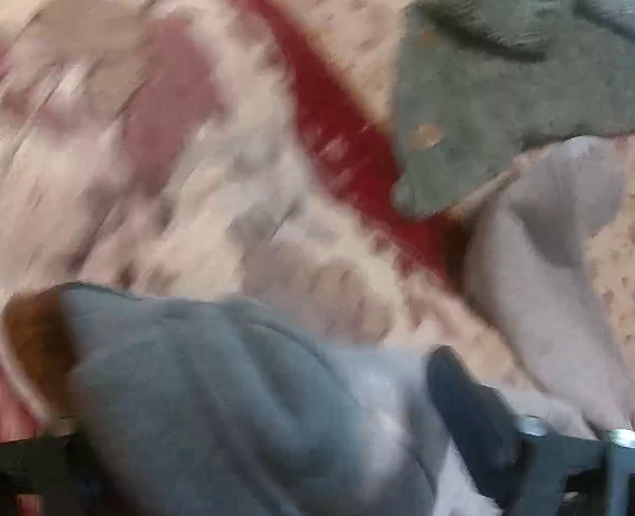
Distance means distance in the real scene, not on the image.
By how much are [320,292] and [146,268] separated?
117mm

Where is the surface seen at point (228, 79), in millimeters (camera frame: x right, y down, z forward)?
(-63, -128, 237)

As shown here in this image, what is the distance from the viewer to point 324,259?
28.2 centimetres

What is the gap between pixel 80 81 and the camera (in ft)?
0.436

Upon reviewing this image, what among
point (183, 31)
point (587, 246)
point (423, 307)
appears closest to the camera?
point (183, 31)

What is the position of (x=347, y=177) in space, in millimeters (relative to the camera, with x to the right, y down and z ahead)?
(31, -82, 374)

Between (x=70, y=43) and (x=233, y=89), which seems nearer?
(x=70, y=43)

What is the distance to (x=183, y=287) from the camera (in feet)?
0.616

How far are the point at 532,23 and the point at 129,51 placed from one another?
1.424 feet

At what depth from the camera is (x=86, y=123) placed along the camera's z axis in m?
0.137

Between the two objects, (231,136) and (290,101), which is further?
(290,101)

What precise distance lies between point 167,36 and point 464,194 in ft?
1.118

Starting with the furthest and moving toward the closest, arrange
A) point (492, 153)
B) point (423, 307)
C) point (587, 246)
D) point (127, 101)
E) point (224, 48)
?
point (587, 246) → point (492, 153) → point (423, 307) → point (224, 48) → point (127, 101)

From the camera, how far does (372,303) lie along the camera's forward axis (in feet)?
0.891

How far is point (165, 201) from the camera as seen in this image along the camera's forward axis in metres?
0.191

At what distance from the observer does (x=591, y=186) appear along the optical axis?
32.2 cm

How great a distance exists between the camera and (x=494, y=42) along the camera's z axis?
1.153 ft

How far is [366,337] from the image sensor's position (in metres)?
0.238

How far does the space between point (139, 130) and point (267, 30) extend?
205mm

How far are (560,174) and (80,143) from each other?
394 millimetres

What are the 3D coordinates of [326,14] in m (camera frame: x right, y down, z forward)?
(0.015, -0.299, 0.383)

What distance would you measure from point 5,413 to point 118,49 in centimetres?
18.3

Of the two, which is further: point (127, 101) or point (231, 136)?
point (231, 136)
